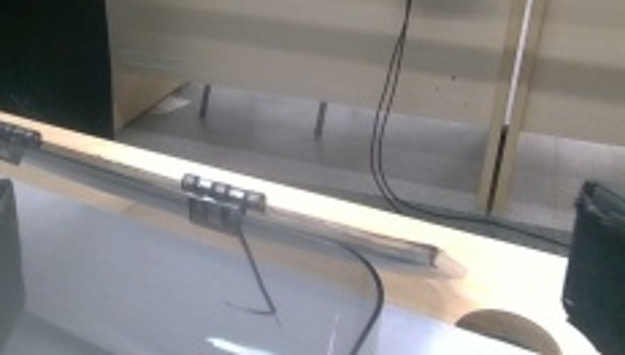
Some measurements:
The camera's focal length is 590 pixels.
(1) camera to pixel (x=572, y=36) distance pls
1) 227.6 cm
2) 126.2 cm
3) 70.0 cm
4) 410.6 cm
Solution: 2) 126.2 cm
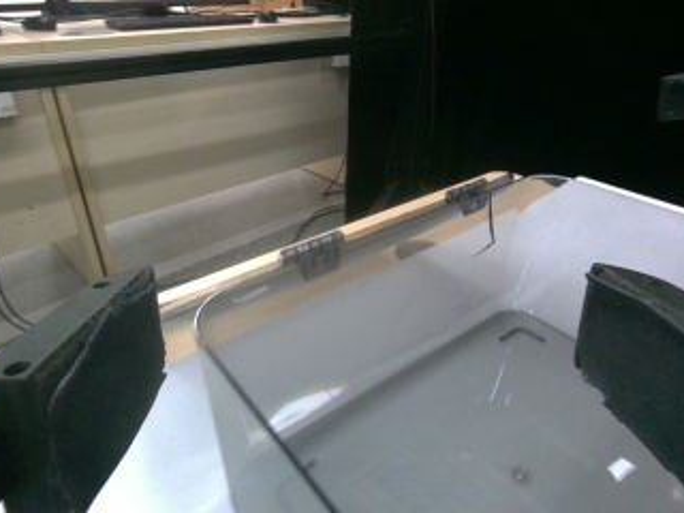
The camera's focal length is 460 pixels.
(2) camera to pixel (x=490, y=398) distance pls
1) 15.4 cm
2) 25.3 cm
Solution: 2) 25.3 cm
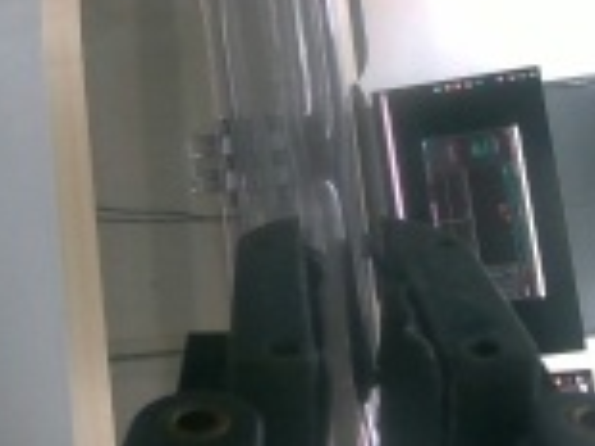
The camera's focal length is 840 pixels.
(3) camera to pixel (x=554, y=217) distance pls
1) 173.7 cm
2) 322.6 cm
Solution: 1) 173.7 cm
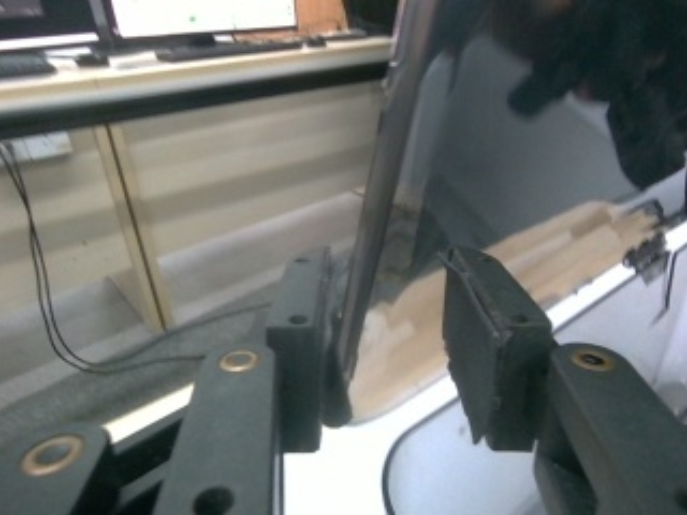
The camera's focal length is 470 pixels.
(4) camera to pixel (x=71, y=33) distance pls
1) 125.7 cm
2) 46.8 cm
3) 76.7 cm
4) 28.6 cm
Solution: 1) 125.7 cm
